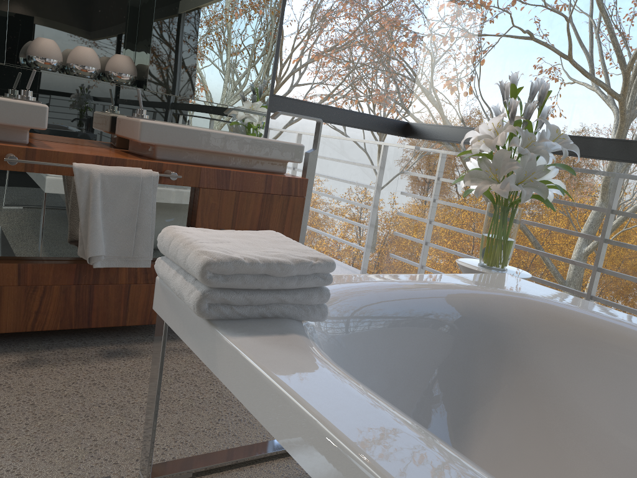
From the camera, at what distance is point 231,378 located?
964 mm

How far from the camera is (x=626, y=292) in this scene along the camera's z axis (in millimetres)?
43699

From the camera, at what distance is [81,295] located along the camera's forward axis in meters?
2.05

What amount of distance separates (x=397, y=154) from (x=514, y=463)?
476cm

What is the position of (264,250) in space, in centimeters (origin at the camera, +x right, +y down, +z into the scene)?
(-11, 4, 116)

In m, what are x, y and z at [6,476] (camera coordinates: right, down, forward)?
(-0.73, 0.57, 1.29)

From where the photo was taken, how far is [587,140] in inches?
95.9

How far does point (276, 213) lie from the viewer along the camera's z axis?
243 cm

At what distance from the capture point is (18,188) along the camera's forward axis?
1.90 metres

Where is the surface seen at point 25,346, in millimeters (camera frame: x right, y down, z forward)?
(-1048, 404, 1976)

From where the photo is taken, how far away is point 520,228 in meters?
14.9

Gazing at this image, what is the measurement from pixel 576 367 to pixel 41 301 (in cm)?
178

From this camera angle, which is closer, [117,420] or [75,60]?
[117,420]

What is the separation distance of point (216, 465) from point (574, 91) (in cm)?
428

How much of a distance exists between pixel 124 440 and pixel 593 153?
2.16 meters

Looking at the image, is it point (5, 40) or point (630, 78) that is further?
point (630, 78)

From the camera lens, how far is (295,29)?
5276 mm

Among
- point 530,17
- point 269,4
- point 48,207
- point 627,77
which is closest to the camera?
point 48,207

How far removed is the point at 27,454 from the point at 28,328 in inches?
27.4

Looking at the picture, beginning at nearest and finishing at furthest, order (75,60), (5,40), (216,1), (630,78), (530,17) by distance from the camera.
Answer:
(5,40) → (75,60) → (216,1) → (530,17) → (630,78)

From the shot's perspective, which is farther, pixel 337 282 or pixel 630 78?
pixel 630 78

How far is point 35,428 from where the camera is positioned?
1492 millimetres

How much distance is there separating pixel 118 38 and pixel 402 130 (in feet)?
5.49
